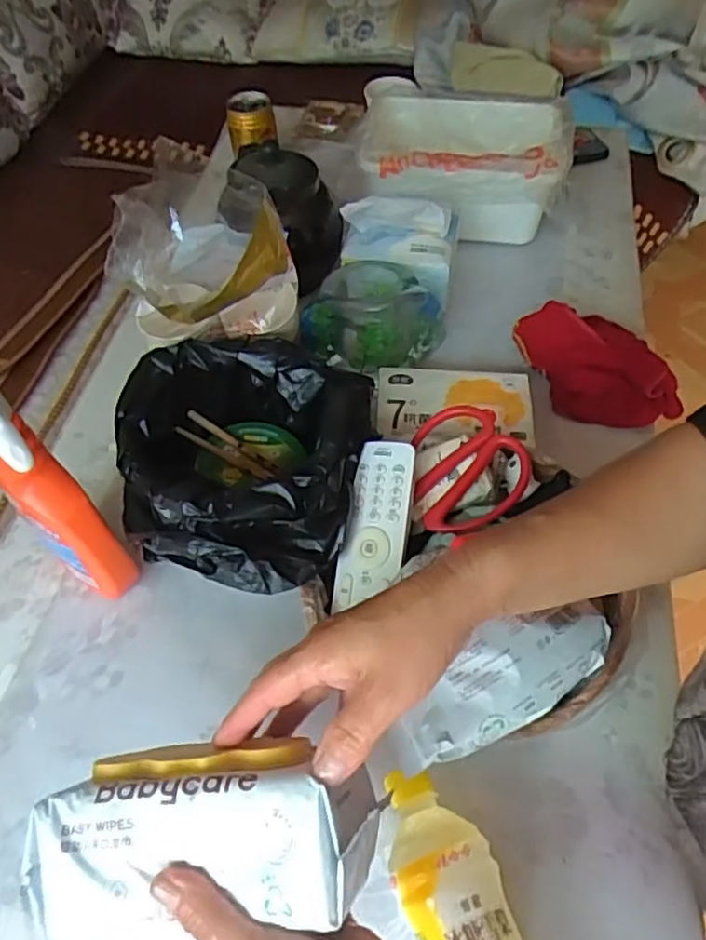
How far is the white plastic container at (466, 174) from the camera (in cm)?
82.3
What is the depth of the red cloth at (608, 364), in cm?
66.9
